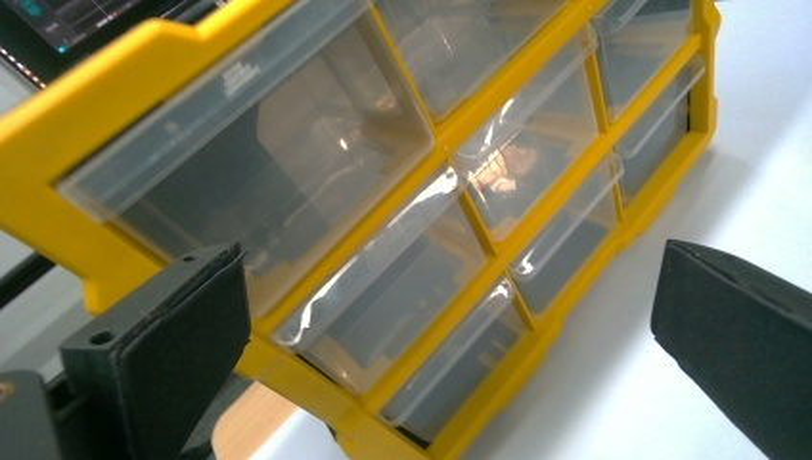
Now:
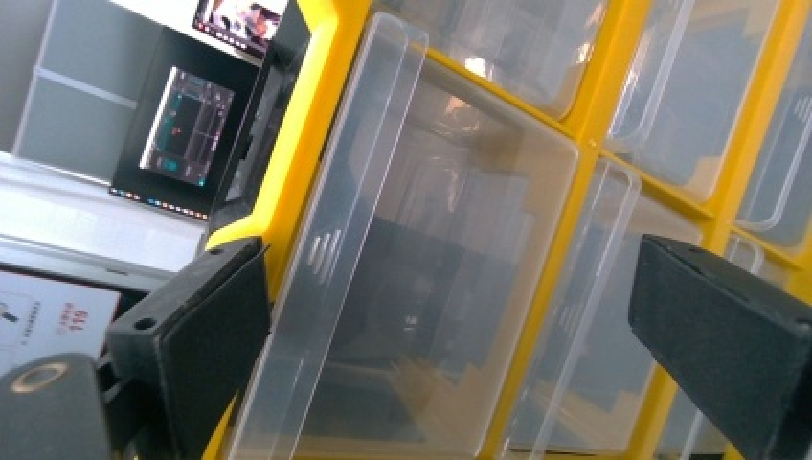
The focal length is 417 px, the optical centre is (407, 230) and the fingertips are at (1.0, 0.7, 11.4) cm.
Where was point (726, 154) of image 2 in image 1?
[522, 219]
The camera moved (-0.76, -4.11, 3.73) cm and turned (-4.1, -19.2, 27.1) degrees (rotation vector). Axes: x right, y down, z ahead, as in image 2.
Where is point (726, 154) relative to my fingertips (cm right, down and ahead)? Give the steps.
Same point in image 1: (522, 219)
Lens distortion: small
With the camera's turn undone = (522, 219) rotated by (4.1, 19.2, -27.1) degrees = (661, 89)
Shift in x = 661 − 726 = -65 px
Pixels from centre = 661 − 407 = 254 px
Depth = (focal length × move right − pixels from centre × move ahead) / shift = (417 × (-0.76) − 254 × 3.73) / (-65) = (-316.92 − 947.42) / (-65) = -1264.34 / (-65) = 19.5 cm
Right of the camera ≈ 15.1 cm
Down from the camera ≈ -3.6 cm
Offset = (right, down, depth) − fingertips = (15.1, -3.6, 19.5) − (1.0, 0.7, 11.4) = (14.1, -4.3, 8.1) cm
Between the fingers? no
